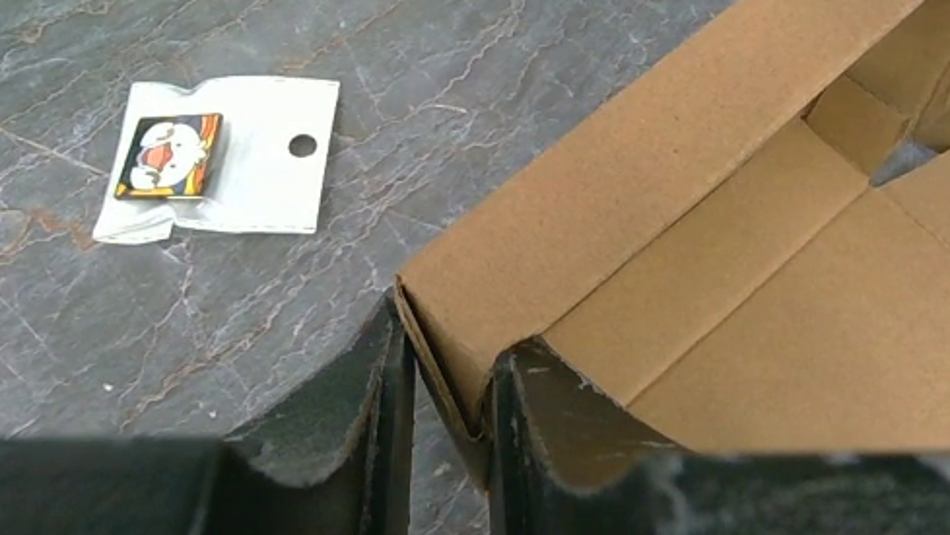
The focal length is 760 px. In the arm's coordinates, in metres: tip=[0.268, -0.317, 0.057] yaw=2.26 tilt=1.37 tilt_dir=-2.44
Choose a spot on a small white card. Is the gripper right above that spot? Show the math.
Small white card: pixel (263, 168)
Spot straight below the gripper: (450, 309)
Gap right in the image ≈ -0.054 m
Gap up in the image ≈ 0.057 m
Image right, in the arm's axes = (cos(yaw), sin(yaw)) = (cos(2.26), sin(2.26)) = (-0.636, 0.772)
Image up, in the arm's axes = (-sin(yaw), cos(yaw)) = (-0.772, -0.636)
Move = gap right × image right + gap up × image up = -0.054 × (-0.636, 0.772) + 0.057 × (-0.772, -0.636) = (-0.010, -0.078) m
Goal = tip + move = (0.268, -0.317) + (-0.010, -0.078) = (0.258, -0.395) m
Distance to move = √((-0.010)² + (-0.078)²) = 0.079 m
Lined up (within 0.02 m)? 0.079 ≥ 0.02, so no
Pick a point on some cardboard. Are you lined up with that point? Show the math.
Cardboard: pixel (704, 248)
Spot straight below the gripper: (450, 309)
Gap right in the image ≈ 0.063 m
Gap up in the image ≈ 0.031 m
Image right, in the arm's axes = (cos(yaw), sin(yaw)) = (cos(2.26), sin(2.26)) = (-0.636, 0.772)
Image up, in the arm's axes = (-sin(yaw), cos(yaw)) = (-0.772, -0.636)
Move = gap right × image right + gap up × image up = 0.063 × (-0.636, 0.772) + 0.031 × (-0.772, -0.636) = (-0.064, 0.029) m
Goal = tip + move = (0.268, -0.317) + (-0.064, 0.029) = (0.204, -0.288) m
Distance to move = √((-0.064)² + 0.029²) = 0.070 m
Lined up (within 0.02 m)? 0.070 ≥ 0.02, so no
